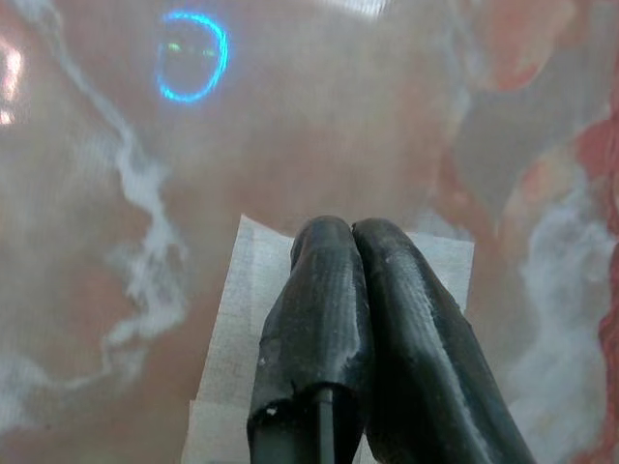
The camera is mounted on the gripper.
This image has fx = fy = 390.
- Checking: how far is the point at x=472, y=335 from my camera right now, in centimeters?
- 6.4 centimeters or so.
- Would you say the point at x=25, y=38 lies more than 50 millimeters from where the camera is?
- yep
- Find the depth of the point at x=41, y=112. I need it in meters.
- Depth: 0.114 meters.
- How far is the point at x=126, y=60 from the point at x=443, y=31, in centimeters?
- They're about 10.6 centimeters apart.
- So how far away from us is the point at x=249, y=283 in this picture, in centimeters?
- That's 12.8 centimeters.
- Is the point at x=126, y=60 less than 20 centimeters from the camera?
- yep
